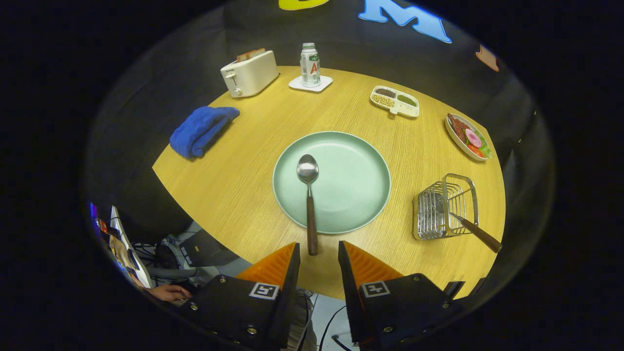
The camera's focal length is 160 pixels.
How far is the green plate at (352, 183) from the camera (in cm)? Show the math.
Real size ≈ 20.6 cm
Edges: (272, 182), (390, 182)
Size in pixels = 390 - 272 = 118 px
Distance from the camera = focal length * real size / size in pixels = 160 * 20.6 / 118 = 27.9 cm
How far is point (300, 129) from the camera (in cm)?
36.0
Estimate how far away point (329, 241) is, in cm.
24.2
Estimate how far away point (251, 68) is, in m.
0.353
